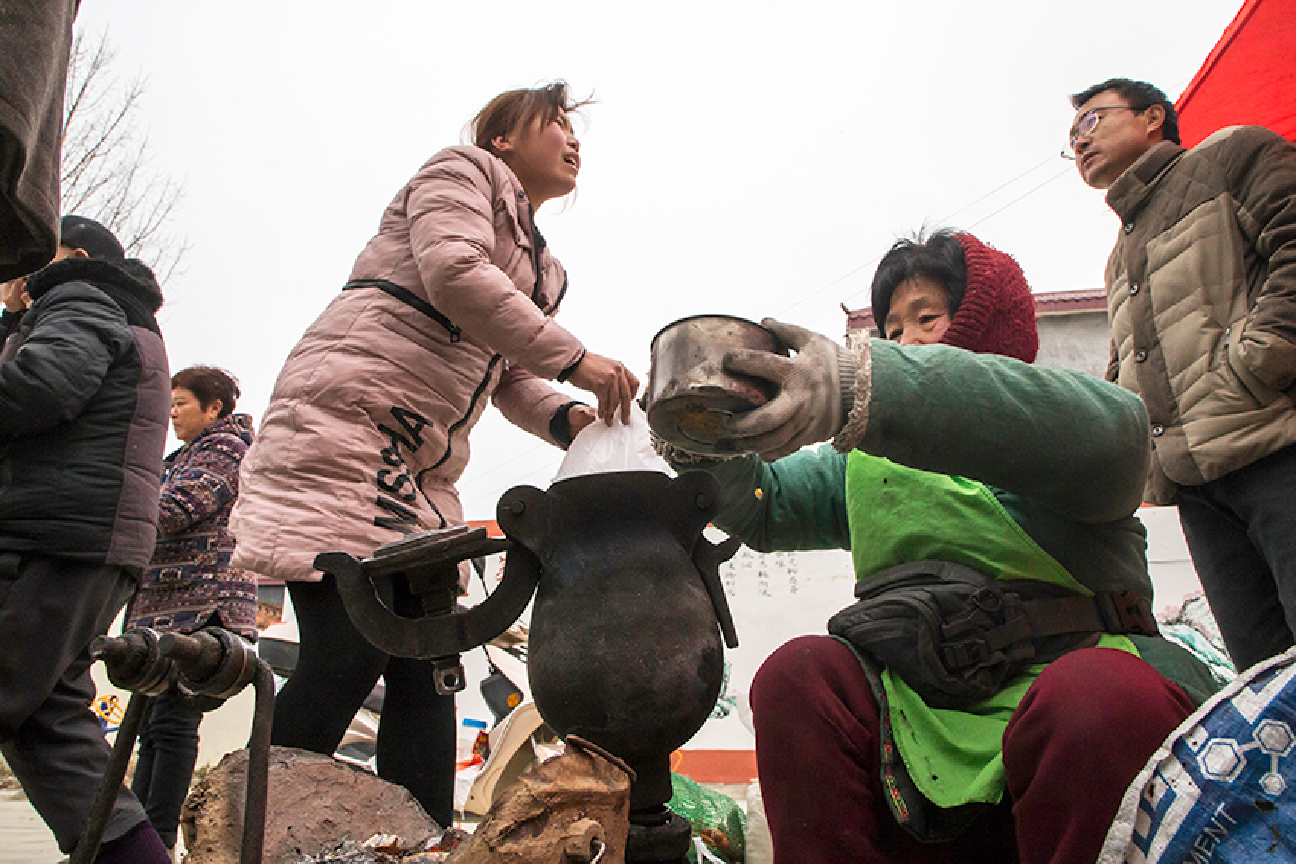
- Is the white plastic bag at pixel 613,448 at a shallower depth than the black pouch on waist at pixel 975,625? Yes or no?
- no
- which is nearer, the green apron at pixel 981,546 or the work glove on hand at pixel 796,395
- the work glove on hand
- Roughly how much farther back than the surface at 20,232 is the surface at 909,534? Roughly is fine.
- 0.3 m
